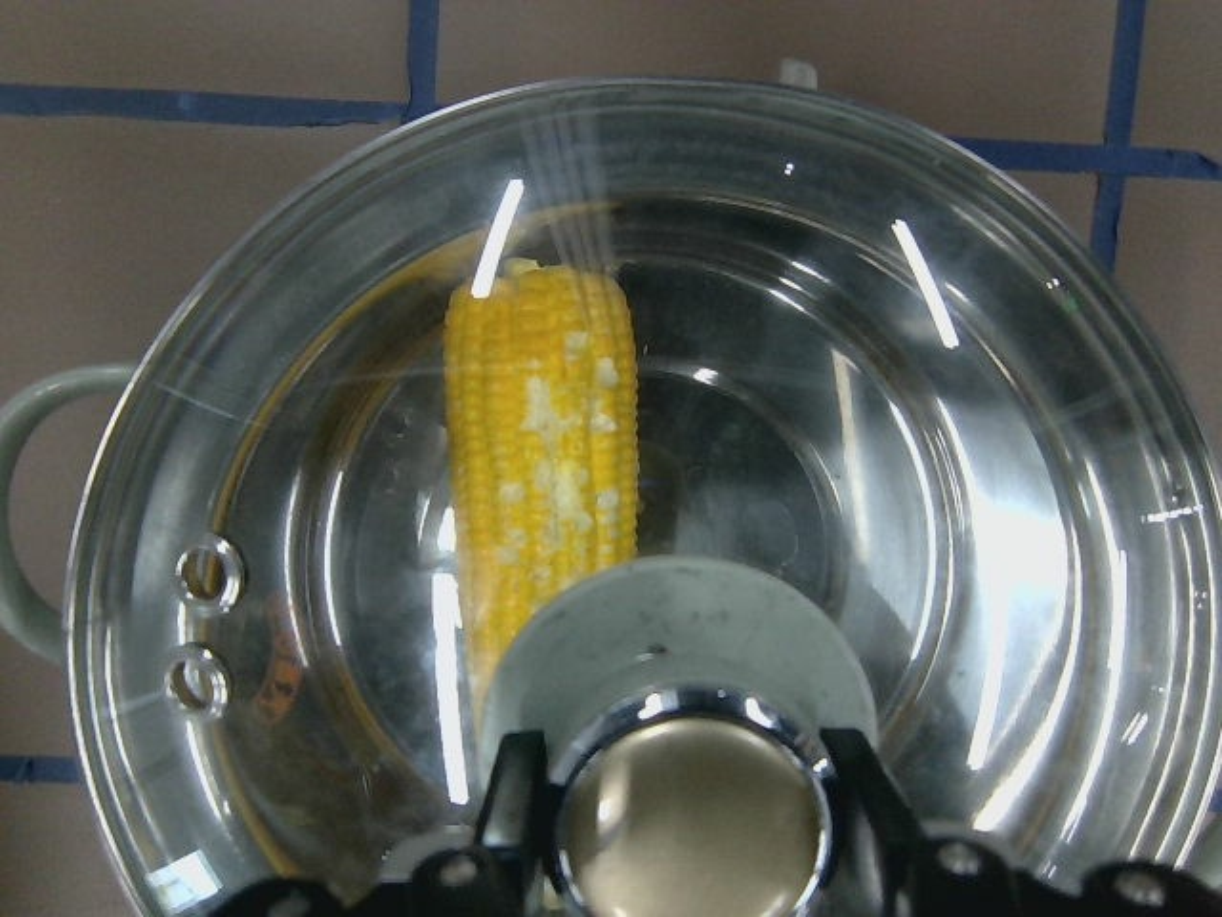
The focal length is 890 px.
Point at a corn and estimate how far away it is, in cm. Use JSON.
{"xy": [541, 354], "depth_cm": 21.6}
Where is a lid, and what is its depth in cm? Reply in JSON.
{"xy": [909, 411], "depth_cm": 25.7}
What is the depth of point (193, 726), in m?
0.199
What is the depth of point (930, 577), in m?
0.266
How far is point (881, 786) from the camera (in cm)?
13.2
